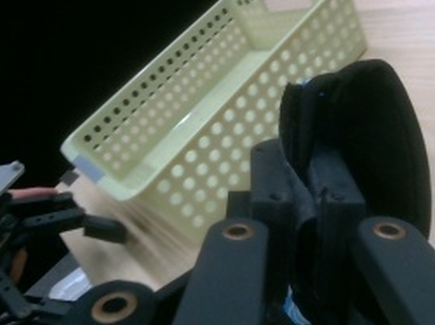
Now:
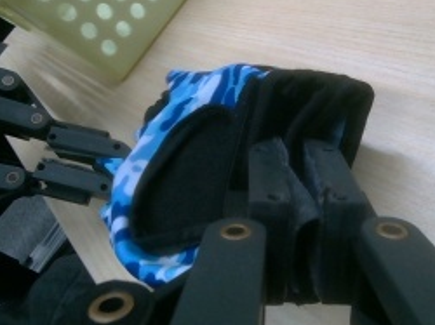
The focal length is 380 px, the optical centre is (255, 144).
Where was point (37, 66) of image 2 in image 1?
[114, 207]
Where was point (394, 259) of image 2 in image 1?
on the gripper
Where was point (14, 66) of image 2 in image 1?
[87, 200]
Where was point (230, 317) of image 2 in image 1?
on the gripper
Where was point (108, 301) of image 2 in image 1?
on the gripper
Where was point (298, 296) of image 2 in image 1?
on the gripper
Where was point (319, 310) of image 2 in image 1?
out of view
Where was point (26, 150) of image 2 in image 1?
hidden
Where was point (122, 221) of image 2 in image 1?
out of view
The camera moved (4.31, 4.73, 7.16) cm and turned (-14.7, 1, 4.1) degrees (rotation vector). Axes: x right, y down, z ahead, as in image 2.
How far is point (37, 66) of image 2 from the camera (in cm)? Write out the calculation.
Match in image 1: (114, 207)
Lens distortion: small
Corrected for the turn = (114, 207) rotated by (14.7, -1, -4.1) degrees = (110, 119)
Shift in x = 110 − 37 = 73 px
Pixels from centre = 110 − 255 = -145 px
Depth = (focal length × move right − pixels from centre × move ahead) / shift = (380 × 4.31 − (-145) × 7.16) / 73 = (1637.8 − (-1038.2)) / 73 = 2676 / 73 = 36.7 cm
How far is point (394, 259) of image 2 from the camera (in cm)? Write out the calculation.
Match in image 1: it moves with the camera, so can't triangulate
Depth ≈ 6.2 cm
